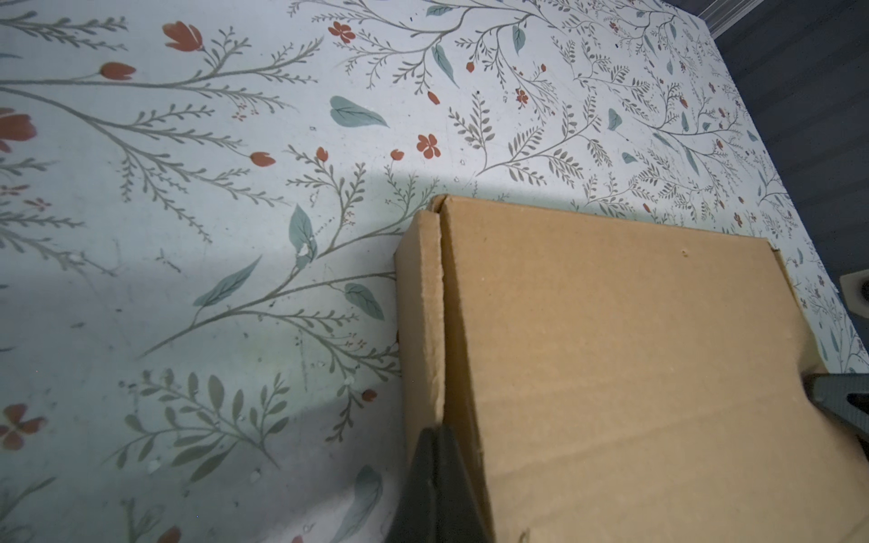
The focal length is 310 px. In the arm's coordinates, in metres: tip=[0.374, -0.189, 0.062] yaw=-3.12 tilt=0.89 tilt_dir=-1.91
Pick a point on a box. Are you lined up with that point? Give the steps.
Box: at (608, 347)
Where the gripper would land, going straight down: (387, 431)
Error right in the picture ≈ 0.079 m
Error up in the picture ≈ 0.030 m
Picture right, in the arm's axes = (cos(yaw), sin(yaw)) = (cos(-3.12), sin(-3.12)) = (-1.000, -0.022)
Picture up, in the arm's axes = (-sin(yaw), cos(yaw)) = (0.022, -1.000)
Move = error right × picture right + error up × picture up = 0.079 × (-1.000, -0.022) + 0.030 × (0.022, -1.000) = (-0.078, -0.032) m
Target = tip + move = (0.374, -0.189) + (-0.078, -0.032) = (0.296, -0.221) m
Length of the move = √((-0.078)² + (-0.032)²) = 0.084 m
Lined up (within 0.02 m)? 0.084 ≥ 0.02, so no
